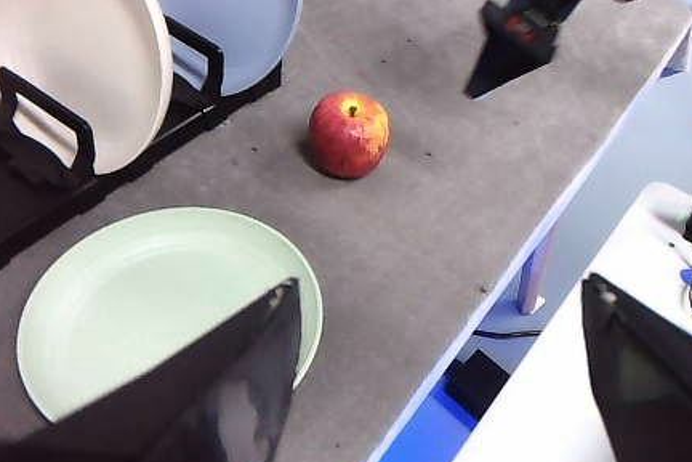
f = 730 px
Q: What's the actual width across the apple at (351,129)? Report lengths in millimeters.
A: 70 millimeters.
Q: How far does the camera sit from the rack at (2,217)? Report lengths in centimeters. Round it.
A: 56 centimeters.
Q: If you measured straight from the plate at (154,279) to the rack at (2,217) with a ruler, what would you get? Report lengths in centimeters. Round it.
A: 13 centimeters.
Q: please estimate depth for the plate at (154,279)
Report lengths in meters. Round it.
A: 0.55 meters.
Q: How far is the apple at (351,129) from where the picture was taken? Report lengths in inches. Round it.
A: 25 inches.
